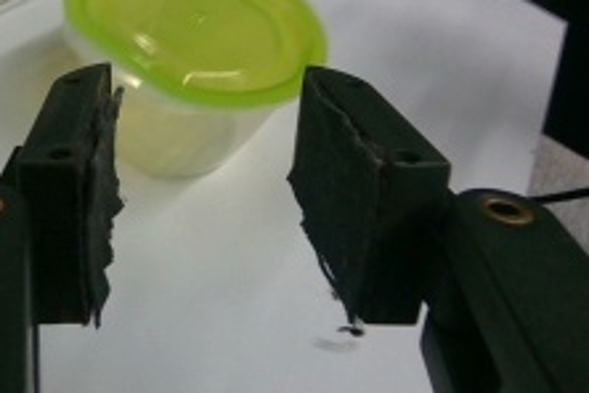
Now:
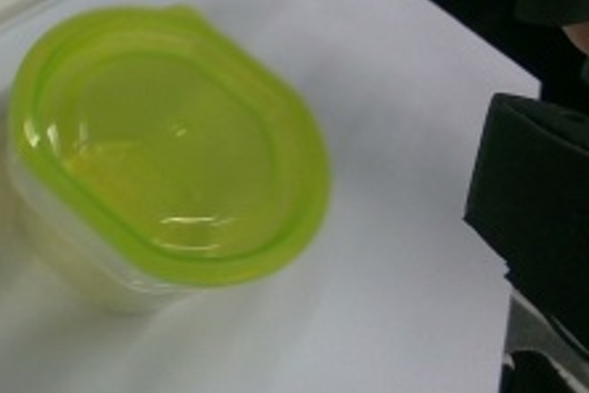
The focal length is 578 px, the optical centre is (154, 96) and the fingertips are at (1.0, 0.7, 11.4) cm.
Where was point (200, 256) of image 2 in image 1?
[229, 91]
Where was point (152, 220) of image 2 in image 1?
[182, 72]
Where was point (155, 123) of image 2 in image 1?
[180, 15]
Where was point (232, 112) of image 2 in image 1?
[243, 9]
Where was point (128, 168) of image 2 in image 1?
[159, 43]
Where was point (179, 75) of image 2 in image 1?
out of view
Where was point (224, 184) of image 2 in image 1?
[239, 52]
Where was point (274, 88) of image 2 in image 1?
out of view
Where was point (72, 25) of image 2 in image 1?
out of view
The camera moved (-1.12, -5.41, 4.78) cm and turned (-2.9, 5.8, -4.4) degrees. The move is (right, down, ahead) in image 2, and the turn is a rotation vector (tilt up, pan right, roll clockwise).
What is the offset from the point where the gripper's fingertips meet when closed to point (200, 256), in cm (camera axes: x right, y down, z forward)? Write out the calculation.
Same point in image 1: (229, 91)
Lens distortion: small
Corrected for the turn = (229, 91) rotated by (2.9, -5.8, 4.4) degrees = (171, 65)
Parallax in y = 65 − 256 = -191 px
Pixels from centre = 65 − 96 = -31 px
Depth = (focal length × move down − pixels from centre × move ahead) ÷ parallax = (578 × (-5.41) − (-31) × 4.78) ÷ (-191) = (-3126.98 − (-148.18)) ÷ (-191) = -2978.8 ÷ (-191) = 15.6 cm
Right of the camera = (x − centre x) × depth ÷ focal length = (200 − 154) × 15.6 ÷ 578 = 1.2 cm
Down from the camera = (y − centre y) × depth ÷ focal length = (256 − 96) × 15.6 ÷ 578 = 4.3 cm
Offset = (right, down, depth) − fingertips = (1.2, 4.3, 15.6) − (1.0, 0.7, 11.4) = (0.2, 3.6, 4.2) cm
Between the fingers? no
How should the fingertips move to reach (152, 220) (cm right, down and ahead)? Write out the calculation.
Same point in image 1: (182, 72)
Lens distortion: small
Corrected for the turn = (182, 72) rotated by (2.9, -5.8, 4.4) degrees = (126, 43)
Parallax in y = 43 − 220 = -177 px
Pixels from centre = 43 − 96 = -53 px
Depth = (focal length × move down − pixels from centre × move ahead) ÷ parallax = (578 × (-5.41) − (-53) × 4.78) ÷ (-177) = (-3126.98 − (-253.34)) ÷ (-177) = -2873.64 ÷ (-177) = 16.2 cm
Right of the camera = (x − centre x) × depth ÷ focal length = (152 − 154) × 16.2 ÷ 578 = -0.1 cm
Down from the camera = (y − centre y) × depth ÷ focal length = (220 − 96) × 16.2 ÷ 578 = 3.5 cm
Offset = (right, down, depth) − fingertips = (-0.1, 3.5, 16.2) − (1.0, 0.7, 11.4) = (-1.1, 2.8, 4.8) cm
Between the fingers? no
